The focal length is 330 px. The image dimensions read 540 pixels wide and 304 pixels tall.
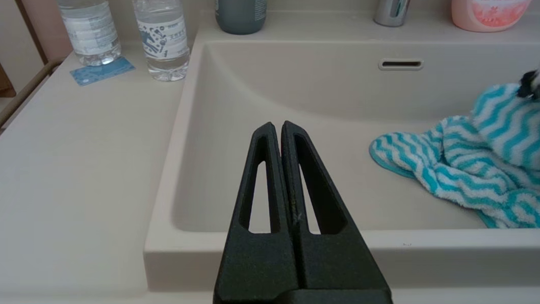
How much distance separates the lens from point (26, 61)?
0.61 meters

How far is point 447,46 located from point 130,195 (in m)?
0.49

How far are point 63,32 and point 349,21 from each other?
50.6cm

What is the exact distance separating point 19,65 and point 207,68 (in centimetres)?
44.8

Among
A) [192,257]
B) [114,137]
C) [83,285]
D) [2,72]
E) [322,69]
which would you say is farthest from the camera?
[2,72]

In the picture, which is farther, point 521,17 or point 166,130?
point 521,17

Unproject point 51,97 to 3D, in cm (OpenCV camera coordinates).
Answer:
(-31.1, -7.7, 44.8)

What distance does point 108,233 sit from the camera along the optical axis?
0.30 m

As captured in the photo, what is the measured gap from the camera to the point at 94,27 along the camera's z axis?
473 mm

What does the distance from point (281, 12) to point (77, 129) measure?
14.79 inches

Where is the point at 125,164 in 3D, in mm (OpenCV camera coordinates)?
(-164, 14, 365)

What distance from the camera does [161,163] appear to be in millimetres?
368

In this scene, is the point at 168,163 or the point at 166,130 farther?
the point at 166,130

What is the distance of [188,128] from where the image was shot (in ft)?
1.02

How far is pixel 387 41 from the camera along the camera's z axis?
1.642 ft

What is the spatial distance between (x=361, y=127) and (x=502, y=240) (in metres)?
0.32

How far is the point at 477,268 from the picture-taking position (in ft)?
0.86

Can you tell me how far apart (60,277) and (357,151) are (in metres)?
0.40

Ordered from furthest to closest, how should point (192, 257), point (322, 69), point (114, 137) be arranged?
point (322, 69), point (114, 137), point (192, 257)

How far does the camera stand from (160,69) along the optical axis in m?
0.48

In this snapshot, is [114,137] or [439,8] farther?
[439,8]

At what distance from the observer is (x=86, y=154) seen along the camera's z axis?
374 millimetres

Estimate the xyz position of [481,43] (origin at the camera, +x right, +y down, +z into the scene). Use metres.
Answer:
(0.314, -0.162, 0.507)
